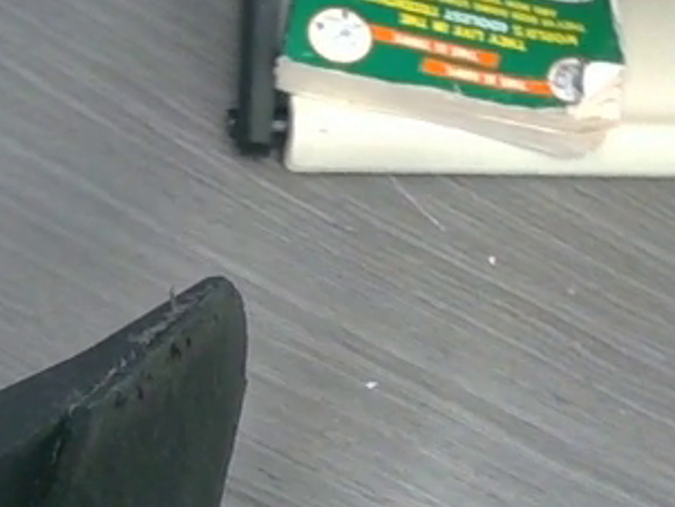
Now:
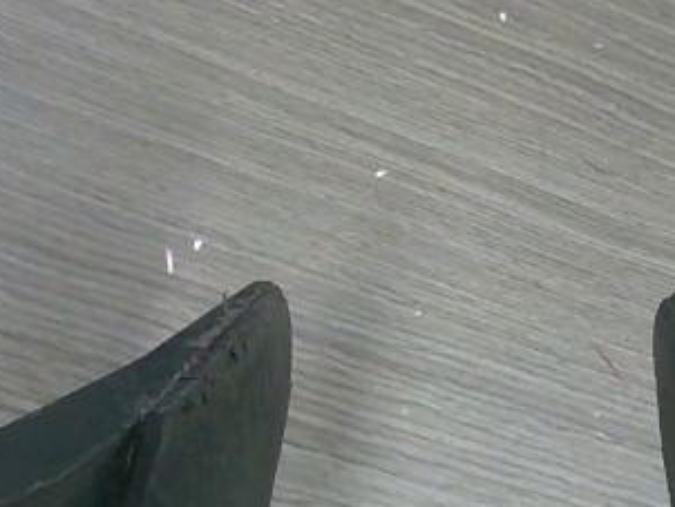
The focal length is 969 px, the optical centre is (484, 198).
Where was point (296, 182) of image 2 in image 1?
[298, 385]
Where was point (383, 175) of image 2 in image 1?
[372, 386]
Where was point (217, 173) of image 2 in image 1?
hidden
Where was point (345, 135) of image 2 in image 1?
[345, 349]
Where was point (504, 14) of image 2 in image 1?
[492, 258]
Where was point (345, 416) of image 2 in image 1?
out of view
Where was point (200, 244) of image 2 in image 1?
hidden
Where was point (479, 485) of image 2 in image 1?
out of view
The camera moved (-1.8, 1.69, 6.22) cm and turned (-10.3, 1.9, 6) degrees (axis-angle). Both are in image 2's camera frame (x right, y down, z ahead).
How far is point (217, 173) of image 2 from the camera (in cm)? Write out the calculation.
Same point in image 1: hidden, so can't triangulate
Depth ≈ 29.0 cm
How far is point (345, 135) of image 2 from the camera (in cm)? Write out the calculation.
Same point in image 1: (345, 349)
Lens distortion: small
Corrected for the turn = (345, 349) rotated by (10.3, -1.9, -6) degrees = (321, 189)
Disparity in y = 189 - 135 = 54 px
Pixels from centre = 189 - 198 = -9 px
Depth = (focal length · move down - pixels from centre · move ahead) / disparity = (969 · 1.69 - (-9) · 6.22) / 54 = (1637.61 - (-55.98)) / 54 = 1693.59 / 54 = 31.4 cm
